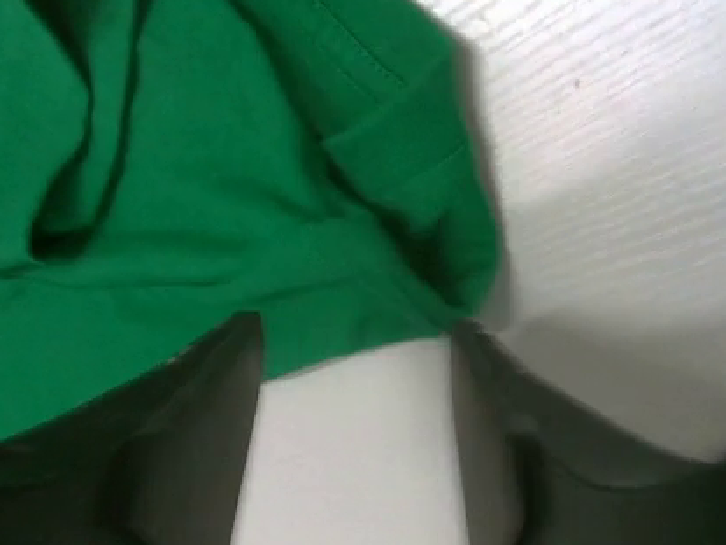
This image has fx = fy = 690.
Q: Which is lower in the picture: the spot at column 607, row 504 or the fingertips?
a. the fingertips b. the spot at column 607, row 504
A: b. the spot at column 607, row 504
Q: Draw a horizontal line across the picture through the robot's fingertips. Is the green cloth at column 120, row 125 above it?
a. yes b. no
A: a. yes
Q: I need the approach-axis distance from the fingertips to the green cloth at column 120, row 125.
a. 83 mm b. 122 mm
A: a. 83 mm
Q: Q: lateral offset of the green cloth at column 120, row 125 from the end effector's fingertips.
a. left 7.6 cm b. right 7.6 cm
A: a. left 7.6 cm
